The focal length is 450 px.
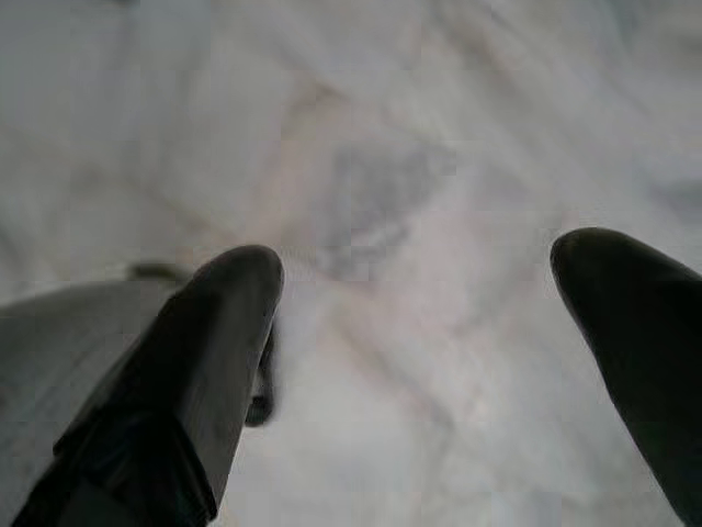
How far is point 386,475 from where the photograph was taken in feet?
2.08

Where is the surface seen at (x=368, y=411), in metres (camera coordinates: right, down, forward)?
(0.023, 0.216, 0.632)

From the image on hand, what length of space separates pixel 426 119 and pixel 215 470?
0.63 m

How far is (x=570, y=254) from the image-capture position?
0.10 m

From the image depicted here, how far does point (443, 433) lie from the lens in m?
0.64

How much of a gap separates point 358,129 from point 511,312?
0.35 m

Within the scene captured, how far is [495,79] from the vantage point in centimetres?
64.1

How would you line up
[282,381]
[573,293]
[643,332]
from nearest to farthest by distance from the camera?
[643,332]
[573,293]
[282,381]

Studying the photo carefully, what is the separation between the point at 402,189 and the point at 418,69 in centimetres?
17.4

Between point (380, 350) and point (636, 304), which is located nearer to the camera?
point (636, 304)

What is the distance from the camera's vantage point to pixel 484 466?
64.2 centimetres

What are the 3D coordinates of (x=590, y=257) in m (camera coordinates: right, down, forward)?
(0.049, 0.000, 0.090)

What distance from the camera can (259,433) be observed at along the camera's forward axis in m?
0.62

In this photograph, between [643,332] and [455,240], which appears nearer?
[643,332]

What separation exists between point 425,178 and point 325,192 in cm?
14.4

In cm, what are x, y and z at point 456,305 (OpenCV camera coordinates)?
(15.2, 6.7, 64.0)

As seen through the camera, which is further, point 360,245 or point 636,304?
point 360,245

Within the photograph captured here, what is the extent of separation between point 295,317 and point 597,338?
56.1cm

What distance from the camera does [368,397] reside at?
2.074 feet

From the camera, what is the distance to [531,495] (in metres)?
0.64

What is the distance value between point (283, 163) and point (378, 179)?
0.14m

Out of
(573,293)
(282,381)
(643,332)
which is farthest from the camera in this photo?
(282,381)

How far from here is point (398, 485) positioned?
63.4cm
